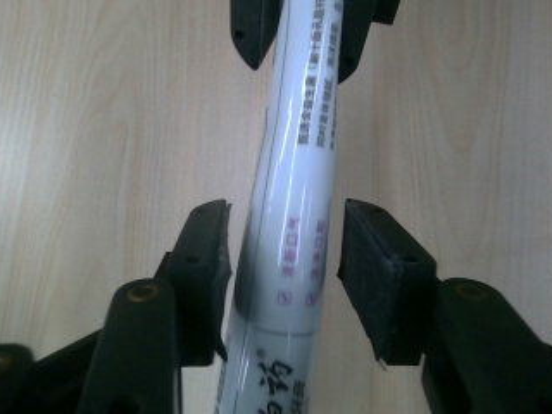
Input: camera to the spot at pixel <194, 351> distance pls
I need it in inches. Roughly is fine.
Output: About 3 inches from the camera.
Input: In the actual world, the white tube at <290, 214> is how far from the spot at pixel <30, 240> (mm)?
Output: Roughly 179 millimeters in a straight line.
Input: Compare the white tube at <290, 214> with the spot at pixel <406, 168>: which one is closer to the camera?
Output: The white tube at <290, 214> is nearer the lens.
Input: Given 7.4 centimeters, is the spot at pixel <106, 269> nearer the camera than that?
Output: no
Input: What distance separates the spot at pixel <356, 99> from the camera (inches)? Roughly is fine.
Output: 7 inches, roughly.
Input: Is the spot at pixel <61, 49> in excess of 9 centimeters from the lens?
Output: yes
